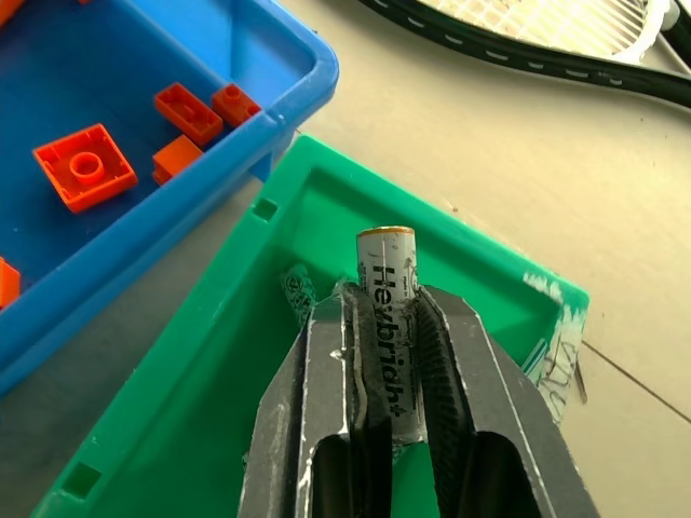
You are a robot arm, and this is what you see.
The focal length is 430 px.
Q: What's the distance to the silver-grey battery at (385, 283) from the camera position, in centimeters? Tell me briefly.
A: In camera coordinates, the silver-grey battery at (385, 283) has a depth of 9.3 cm.
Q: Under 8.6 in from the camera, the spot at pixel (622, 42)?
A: Nope
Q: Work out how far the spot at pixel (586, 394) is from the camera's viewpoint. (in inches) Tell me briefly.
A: The camera is separated from the spot at pixel (586, 394) by 8.6 in.
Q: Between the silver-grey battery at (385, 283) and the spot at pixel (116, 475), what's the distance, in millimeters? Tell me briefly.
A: The silver-grey battery at (385, 283) and the spot at pixel (116, 475) are 83 mm apart.
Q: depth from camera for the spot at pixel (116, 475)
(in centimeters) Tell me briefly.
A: Relative to the camera, the spot at pixel (116, 475) sits at a depth of 10.5 cm.
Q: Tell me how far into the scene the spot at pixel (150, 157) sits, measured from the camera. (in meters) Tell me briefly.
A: The range from the camera to the spot at pixel (150, 157) is 0.208 m.
